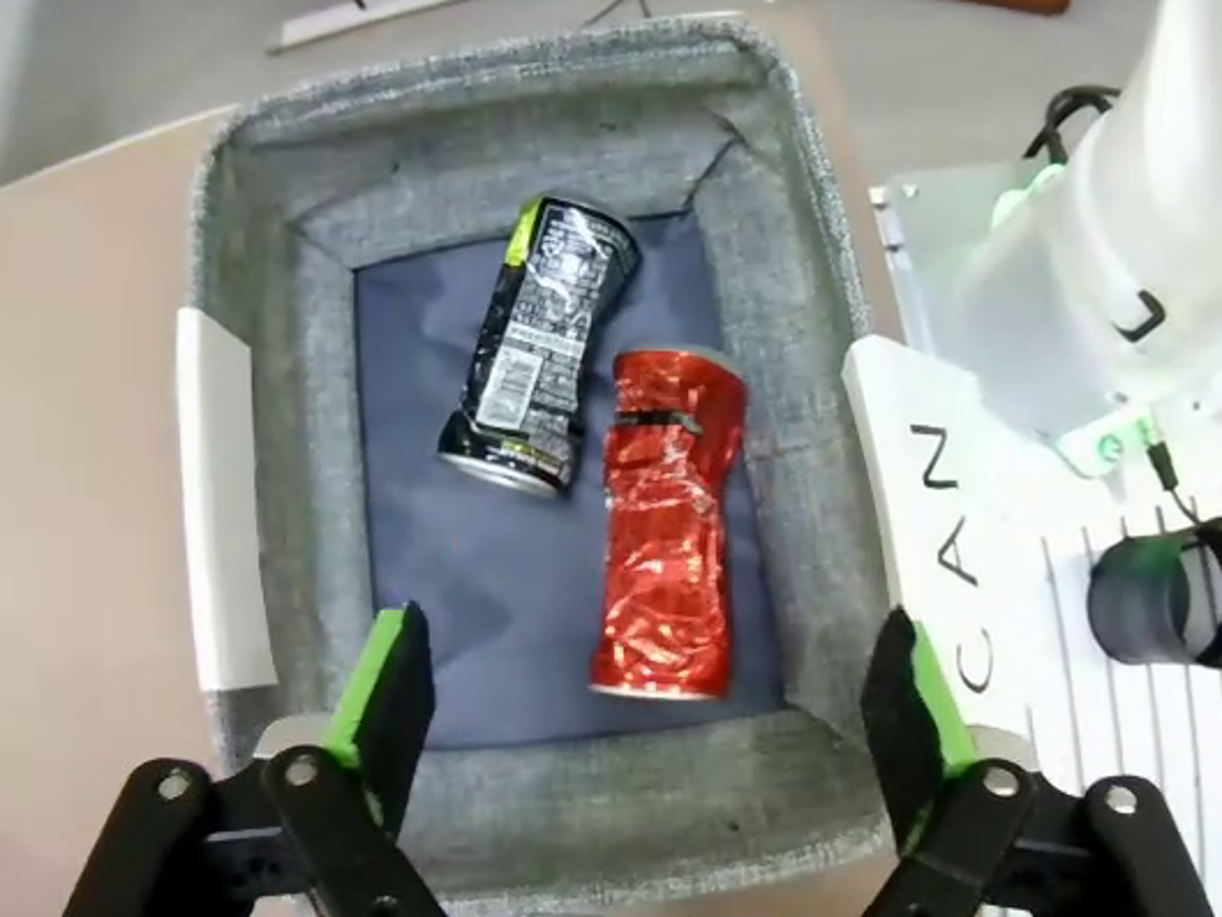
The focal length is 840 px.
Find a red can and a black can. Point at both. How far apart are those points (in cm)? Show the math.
Red can: pixel (675, 430), depth ≈ 30.1 cm
Black can: pixel (511, 435), depth ≈ 31.0 cm
Offset in the image plane ≈ 6.0 cm
Depth offset = 31.0 - 30.1 = 0.9 cm
Straight-line distance = √(offset in the image plane² + depth offset²) = √(6.0² + 0.9²) = 6.1 cm
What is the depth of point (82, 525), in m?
0.347
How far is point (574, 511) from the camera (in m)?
0.338
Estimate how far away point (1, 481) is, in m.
0.353
